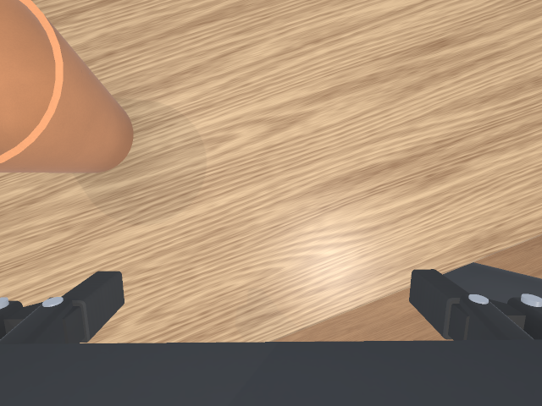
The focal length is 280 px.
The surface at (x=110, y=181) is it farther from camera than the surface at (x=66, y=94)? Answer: yes
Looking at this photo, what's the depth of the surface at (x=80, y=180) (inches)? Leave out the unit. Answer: 8.2
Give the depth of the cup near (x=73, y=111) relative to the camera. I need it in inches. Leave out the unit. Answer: 5.0
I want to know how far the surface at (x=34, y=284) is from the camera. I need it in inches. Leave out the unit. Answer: 8.1
